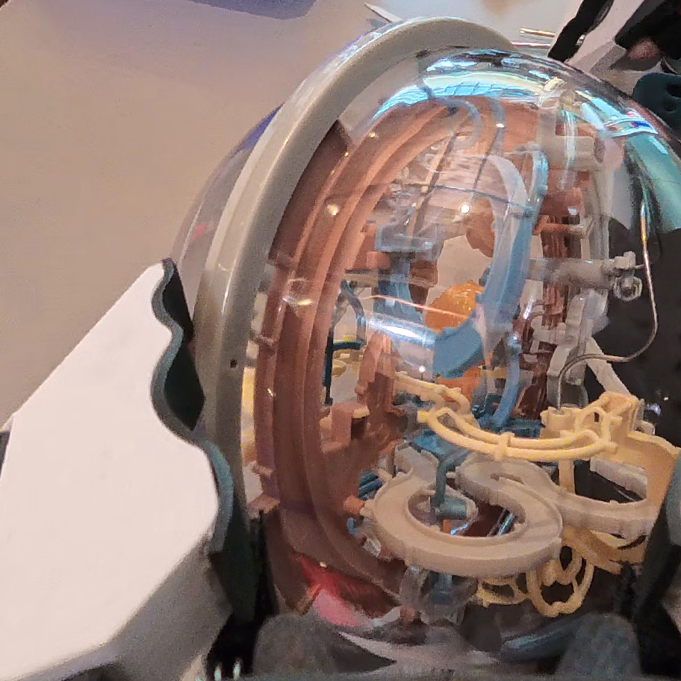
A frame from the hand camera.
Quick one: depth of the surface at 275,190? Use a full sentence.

The surface at 275,190 has a depth from the camera of 13.5 cm.

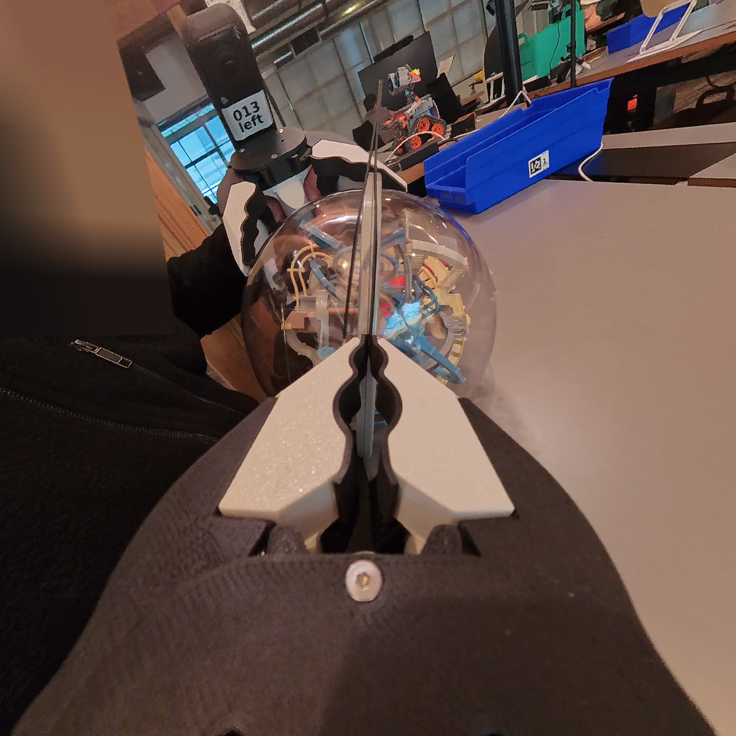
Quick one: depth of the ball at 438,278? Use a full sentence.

The ball at 438,278 has a depth from the camera of 17.2 cm.

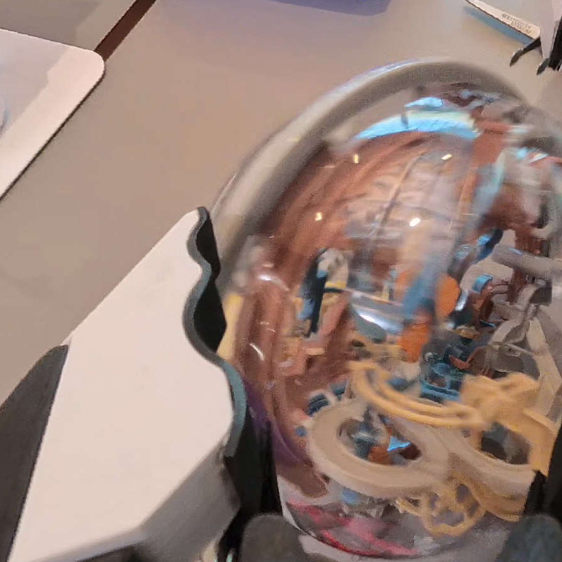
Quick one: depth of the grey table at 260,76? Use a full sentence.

The grey table at 260,76 has a depth from the camera of 45.8 cm.

